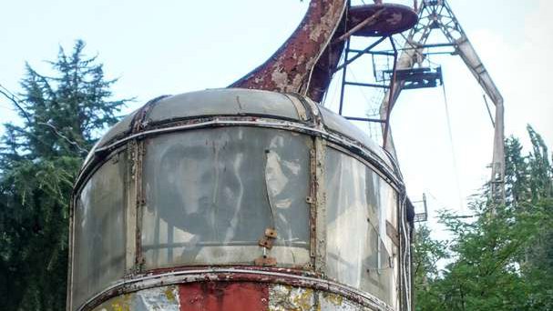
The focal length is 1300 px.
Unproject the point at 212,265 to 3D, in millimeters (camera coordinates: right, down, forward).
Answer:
(-482, 836, 9805)

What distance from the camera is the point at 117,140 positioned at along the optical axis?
1077 centimetres

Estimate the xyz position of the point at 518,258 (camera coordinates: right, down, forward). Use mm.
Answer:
(5216, 2226, 27938)

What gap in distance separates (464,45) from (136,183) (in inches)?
1739

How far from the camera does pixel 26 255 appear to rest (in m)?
20.7

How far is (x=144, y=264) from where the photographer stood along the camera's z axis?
10.0m

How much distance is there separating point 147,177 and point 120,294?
96 cm

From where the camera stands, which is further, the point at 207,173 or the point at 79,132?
the point at 79,132

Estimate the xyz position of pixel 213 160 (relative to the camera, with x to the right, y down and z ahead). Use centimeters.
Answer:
(-49, 4, 1020)

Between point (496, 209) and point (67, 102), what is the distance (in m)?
12.0

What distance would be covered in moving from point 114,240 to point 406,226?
298cm

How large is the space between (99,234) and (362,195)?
2.18 metres

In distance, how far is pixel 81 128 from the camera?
2238cm

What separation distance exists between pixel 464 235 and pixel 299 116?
687 inches

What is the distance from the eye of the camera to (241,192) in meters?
10.1

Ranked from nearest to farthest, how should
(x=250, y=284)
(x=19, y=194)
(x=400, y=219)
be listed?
(x=250, y=284), (x=400, y=219), (x=19, y=194)

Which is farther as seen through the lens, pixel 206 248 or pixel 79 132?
pixel 79 132

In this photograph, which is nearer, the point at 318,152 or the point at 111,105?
the point at 318,152

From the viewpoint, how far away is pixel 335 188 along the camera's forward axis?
10.4 m

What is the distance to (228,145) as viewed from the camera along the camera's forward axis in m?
10.3

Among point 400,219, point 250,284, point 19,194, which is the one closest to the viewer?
point 250,284

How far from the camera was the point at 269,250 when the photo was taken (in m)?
9.93

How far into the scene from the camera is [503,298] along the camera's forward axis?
24844 millimetres
